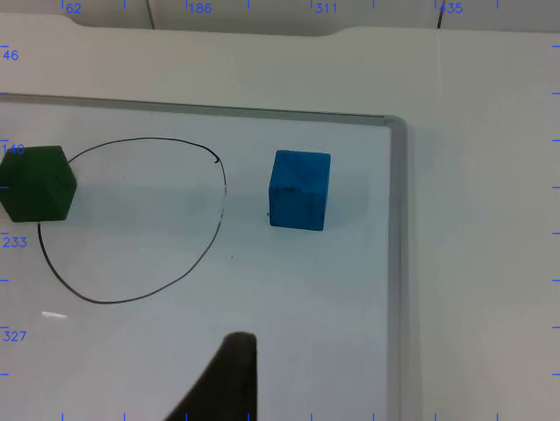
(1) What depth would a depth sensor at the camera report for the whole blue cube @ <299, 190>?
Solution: Looks like 44.1 centimetres.
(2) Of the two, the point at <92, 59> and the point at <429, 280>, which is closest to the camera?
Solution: The point at <429, 280>, I think.
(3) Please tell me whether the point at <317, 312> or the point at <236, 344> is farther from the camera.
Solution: The farther one is the point at <317, 312>.
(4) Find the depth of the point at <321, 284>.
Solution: The point at <321, 284> sits about 43.9 centimetres away.
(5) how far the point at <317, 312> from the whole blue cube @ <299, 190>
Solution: It's about 10.1 centimetres.
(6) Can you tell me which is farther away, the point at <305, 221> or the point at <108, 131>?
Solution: The point at <108, 131> is the farther one.
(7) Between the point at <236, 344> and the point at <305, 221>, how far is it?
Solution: About 36.2 centimetres.
